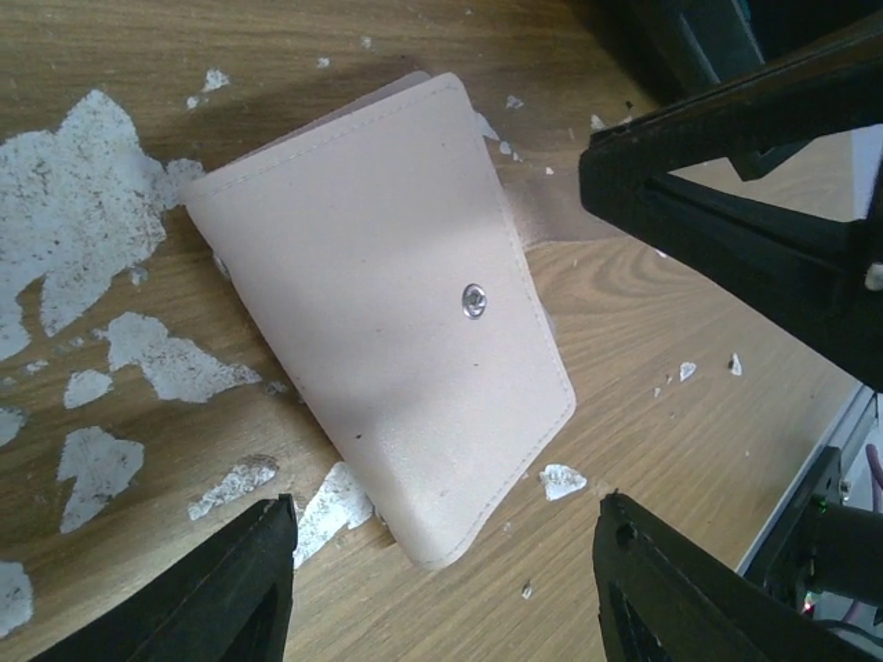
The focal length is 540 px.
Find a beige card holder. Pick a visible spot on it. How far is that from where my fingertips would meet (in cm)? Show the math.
Where the fingertips would meet: pixel (443, 530), depth ≈ 9.5 cm
Beige card holder: pixel (363, 233), depth ≈ 11.6 cm
Forward = object depth − fingertip depth = 11.6 − 9.5 = 2.1 cm
Right of the fingertips ≈ -1.7 cm
Down from the fingertips ≈ -5.6 cm
Distance = √(forward² + right² + down²) = √(2.1² + (-1.7)² + (-5.6)²) = 6.2 cm
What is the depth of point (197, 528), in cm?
11.1
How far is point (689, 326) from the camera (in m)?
0.27
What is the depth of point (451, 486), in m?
0.13
